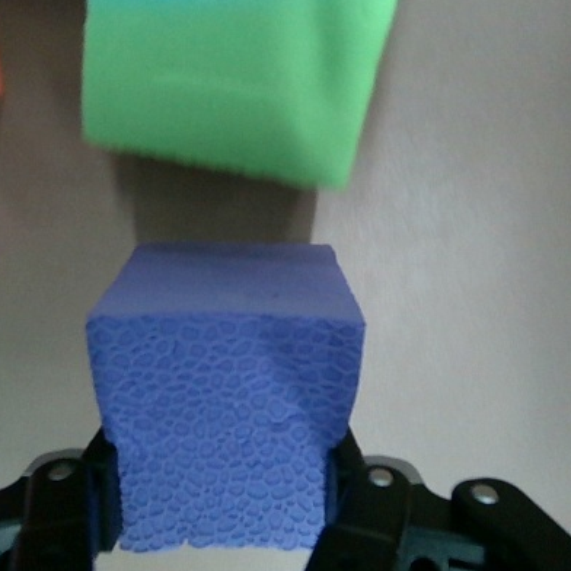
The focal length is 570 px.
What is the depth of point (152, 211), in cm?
19.5
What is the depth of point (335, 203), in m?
0.189
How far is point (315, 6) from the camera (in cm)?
10.4
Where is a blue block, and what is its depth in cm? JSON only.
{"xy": [225, 347], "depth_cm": 11.6}
